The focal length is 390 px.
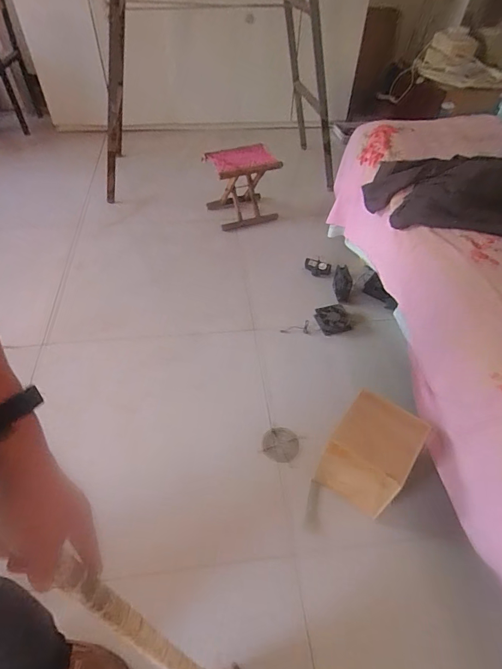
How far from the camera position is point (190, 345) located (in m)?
1.426

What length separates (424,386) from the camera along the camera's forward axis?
112.5cm

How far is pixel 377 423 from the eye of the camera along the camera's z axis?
962mm

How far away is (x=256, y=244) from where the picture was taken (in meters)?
1.817

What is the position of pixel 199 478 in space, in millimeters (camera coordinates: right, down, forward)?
(-152, 425, 1147)

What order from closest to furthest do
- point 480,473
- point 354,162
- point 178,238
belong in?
point 480,473
point 354,162
point 178,238

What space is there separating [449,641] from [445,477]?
35.0 centimetres

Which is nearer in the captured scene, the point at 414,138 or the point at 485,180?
the point at 485,180

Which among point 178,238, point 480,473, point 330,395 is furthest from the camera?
point 178,238

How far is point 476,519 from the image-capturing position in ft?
2.985

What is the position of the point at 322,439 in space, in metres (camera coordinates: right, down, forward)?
(0.218, 0.319, 1.177)

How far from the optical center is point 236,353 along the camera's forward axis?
140.4cm

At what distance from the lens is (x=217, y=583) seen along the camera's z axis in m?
0.957

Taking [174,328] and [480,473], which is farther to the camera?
[174,328]

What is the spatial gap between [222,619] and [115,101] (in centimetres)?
228.4

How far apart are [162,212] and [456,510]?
1.810 metres

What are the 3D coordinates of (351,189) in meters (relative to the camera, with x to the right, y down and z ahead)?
(0.377, -0.545, 1.460)

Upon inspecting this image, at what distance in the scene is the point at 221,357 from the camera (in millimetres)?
1394

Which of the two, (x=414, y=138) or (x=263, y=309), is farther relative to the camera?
(x=263, y=309)

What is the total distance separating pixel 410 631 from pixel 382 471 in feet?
1.215

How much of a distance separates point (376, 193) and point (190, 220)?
1.035 meters

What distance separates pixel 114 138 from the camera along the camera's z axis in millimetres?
2109

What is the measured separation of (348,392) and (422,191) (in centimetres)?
64.7
